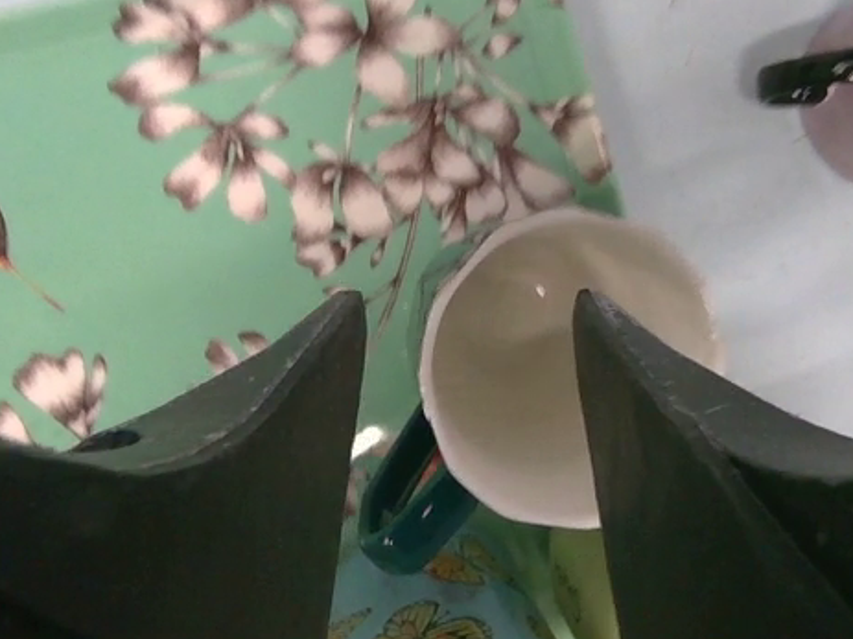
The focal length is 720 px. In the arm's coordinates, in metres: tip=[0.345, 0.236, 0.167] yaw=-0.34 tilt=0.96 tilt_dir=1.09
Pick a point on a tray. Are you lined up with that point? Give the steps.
Tray: at (131, 175)
Going straight down, the gripper lands at: (444, 299)
Gap right in the picture ≈ -0.105 m
Gap up in the picture ≈ 0.046 m
Picture right, in the arm's axes = (cos(yaw), sin(yaw)) = (cos(-0.34), sin(-0.34)) = (0.943, -0.333)
Picture up, in the arm's axes = (-sin(yaw), cos(yaw)) = (0.333, 0.943)
Move = gap right × picture right + gap up × picture up = -0.105 × (0.943, -0.333) + 0.046 × (0.333, 0.943) = (-0.084, 0.078) m
Goal = tip + move = (0.345, 0.236) + (-0.084, 0.078) = (0.261, 0.314) m
Length of the move = √((-0.084)² + 0.078²) = 0.115 m
Lined up (within 0.02 m)? 0.115 ≥ 0.02, so no
